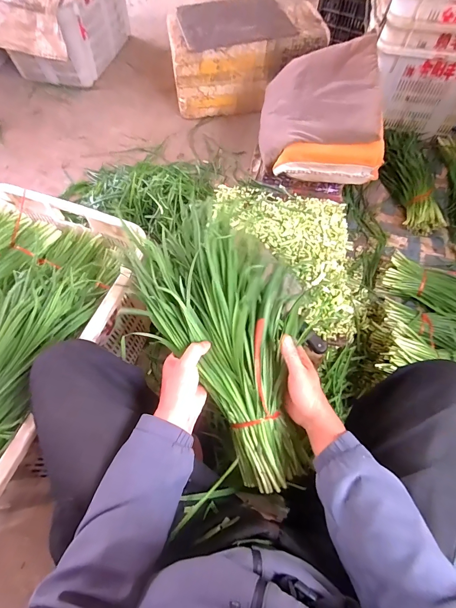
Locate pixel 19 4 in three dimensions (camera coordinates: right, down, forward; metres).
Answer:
(-0.876, -1.261, 1.327)

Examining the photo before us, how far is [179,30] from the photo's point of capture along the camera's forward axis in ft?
4.241

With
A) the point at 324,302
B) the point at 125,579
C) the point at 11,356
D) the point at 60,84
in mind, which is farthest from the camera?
the point at 60,84

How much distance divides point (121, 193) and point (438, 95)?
1199 mm

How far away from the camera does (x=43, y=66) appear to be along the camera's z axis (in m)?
1.594

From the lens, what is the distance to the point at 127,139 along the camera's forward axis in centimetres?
152.8

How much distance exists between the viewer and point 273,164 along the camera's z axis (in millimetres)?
1021

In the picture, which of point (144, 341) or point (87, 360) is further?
point (144, 341)

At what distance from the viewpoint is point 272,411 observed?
0.497 m

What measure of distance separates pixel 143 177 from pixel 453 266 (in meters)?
1.111

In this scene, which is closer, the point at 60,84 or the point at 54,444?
the point at 54,444

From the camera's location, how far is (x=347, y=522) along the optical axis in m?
0.382

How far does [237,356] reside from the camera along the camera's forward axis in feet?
1.581

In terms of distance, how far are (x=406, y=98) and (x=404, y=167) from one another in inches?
10.68

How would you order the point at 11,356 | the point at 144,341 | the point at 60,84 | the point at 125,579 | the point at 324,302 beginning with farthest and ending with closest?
the point at 60,84 > the point at 144,341 > the point at 324,302 > the point at 11,356 > the point at 125,579

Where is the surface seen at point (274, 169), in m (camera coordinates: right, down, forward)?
(0.153, -0.441, 1.031)

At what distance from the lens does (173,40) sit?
1269 mm

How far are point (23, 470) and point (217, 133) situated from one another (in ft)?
4.654

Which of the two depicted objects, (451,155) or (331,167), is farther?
(451,155)

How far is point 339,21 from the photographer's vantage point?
59.13 inches

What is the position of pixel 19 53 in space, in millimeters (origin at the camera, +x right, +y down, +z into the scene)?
(-1027, -1237, 1556)

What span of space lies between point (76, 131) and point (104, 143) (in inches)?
5.02

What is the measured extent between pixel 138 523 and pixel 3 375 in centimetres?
35.1
